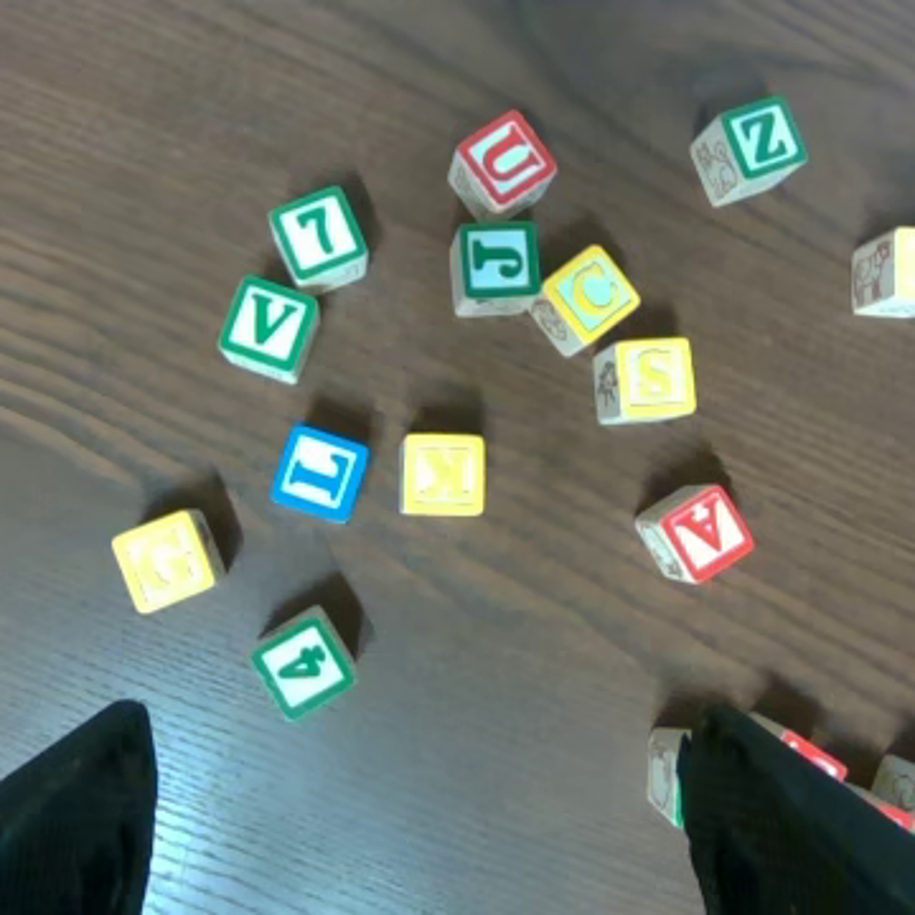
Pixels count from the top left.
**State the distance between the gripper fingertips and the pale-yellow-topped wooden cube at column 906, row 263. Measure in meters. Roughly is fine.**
0.33 meters.

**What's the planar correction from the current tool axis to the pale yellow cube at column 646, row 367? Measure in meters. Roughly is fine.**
0.09 meters right / 0.04 meters down.

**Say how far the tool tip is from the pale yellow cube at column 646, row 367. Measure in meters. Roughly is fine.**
0.25 meters.

